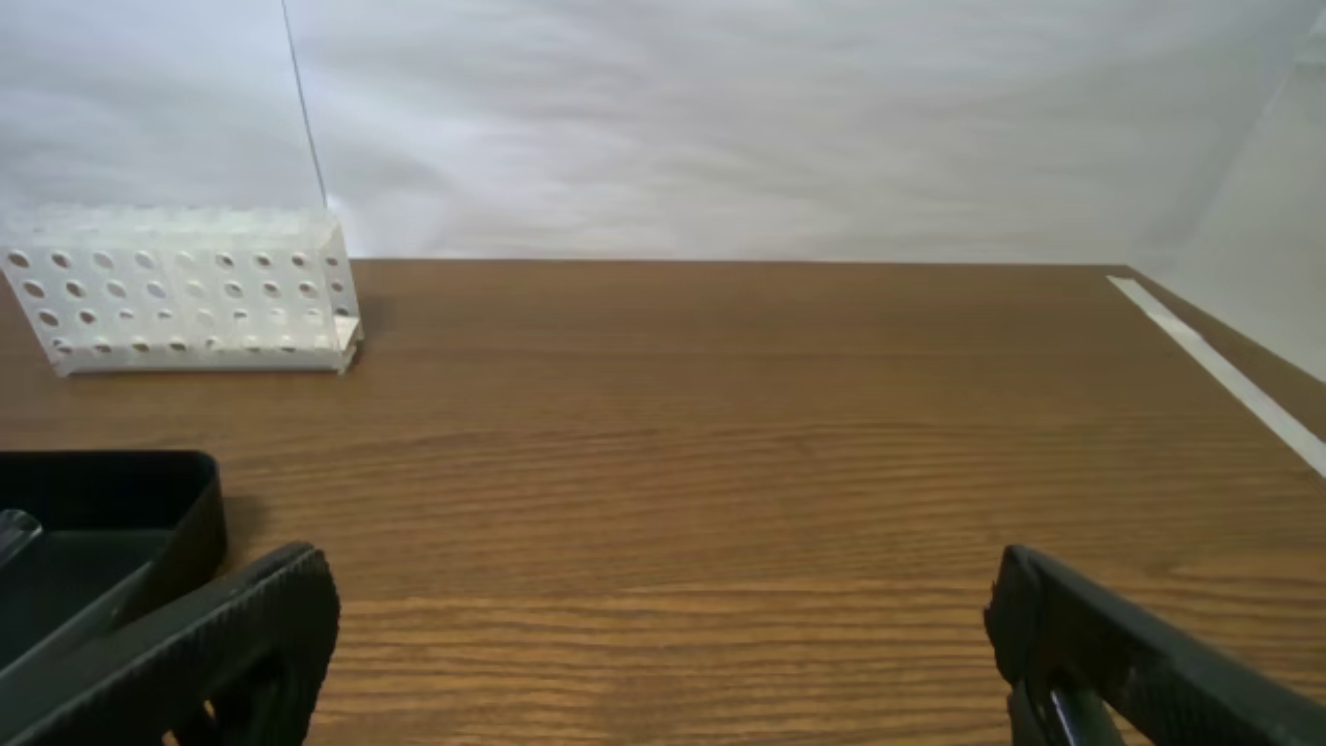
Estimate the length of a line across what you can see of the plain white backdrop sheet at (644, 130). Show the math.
Real span ≈ 84.4 cm
Edges: (313, 130), (1250, 130)
Span in the image = 1250 − 313 = 937 px
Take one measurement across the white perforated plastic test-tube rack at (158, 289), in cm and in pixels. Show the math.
Real span ≈ 10.1 cm
Edges: (180, 207), (181, 366)
Span in the image = √((181 − 180)² + (366 − 207)²) = 159 px
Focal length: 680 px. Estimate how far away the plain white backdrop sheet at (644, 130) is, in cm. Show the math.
Distance = focal length × real span / span in the image = 680 × 84.4 / 937 = 61.3 cm
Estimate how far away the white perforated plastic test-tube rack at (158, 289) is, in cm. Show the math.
Distance = focal length × real span / span in the image = 680 × 10.1 / 159 = 43.2 cm
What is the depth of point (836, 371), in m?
0.49
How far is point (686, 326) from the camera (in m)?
0.53
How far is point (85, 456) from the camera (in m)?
0.30
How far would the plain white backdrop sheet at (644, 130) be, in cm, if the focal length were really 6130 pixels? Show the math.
Distance = focal length × real span / span in the image = 6130 × 84.4 / 937 = 552.2 cm
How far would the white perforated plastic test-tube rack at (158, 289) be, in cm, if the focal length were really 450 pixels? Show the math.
Distance = focal length × real span / span in the image = 450 × 10.1 / 159 = 28.6 cm
